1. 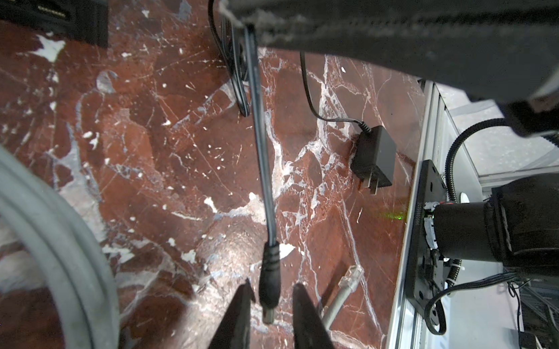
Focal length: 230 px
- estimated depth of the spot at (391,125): 31 centimeters
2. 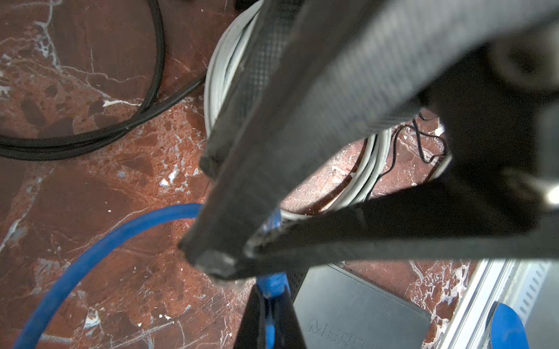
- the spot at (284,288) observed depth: 9 centimeters
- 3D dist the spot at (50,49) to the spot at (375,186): 30 centimeters
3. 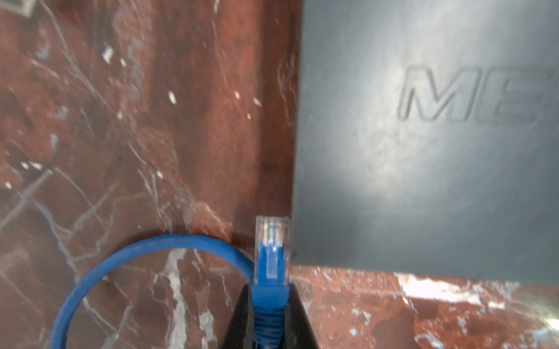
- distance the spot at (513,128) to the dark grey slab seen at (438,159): 2 centimeters
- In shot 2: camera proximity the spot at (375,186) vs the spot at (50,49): the spot at (50,49)
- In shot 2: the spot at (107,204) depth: 17 centimeters
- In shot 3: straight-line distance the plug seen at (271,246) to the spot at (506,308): 11 centimeters
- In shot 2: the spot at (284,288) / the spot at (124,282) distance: 15 centimeters
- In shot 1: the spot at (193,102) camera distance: 13 centimeters
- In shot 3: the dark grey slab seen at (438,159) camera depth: 6 centimeters
